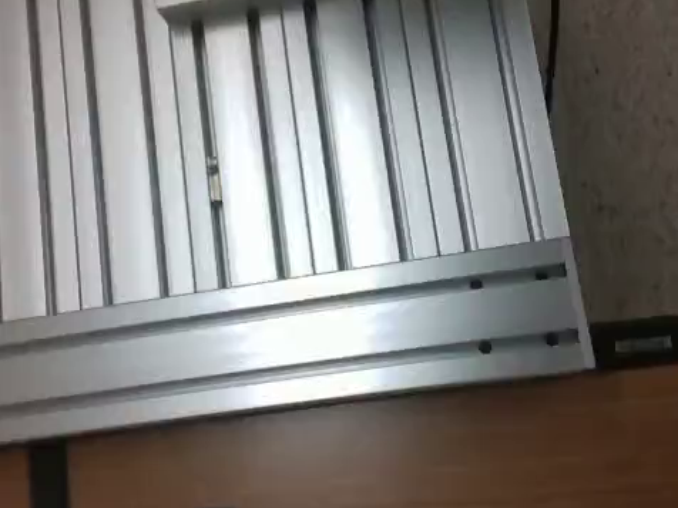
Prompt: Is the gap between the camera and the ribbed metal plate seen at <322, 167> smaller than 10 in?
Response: no

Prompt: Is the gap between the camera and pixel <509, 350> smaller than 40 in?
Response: yes

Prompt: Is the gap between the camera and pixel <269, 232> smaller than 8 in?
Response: no

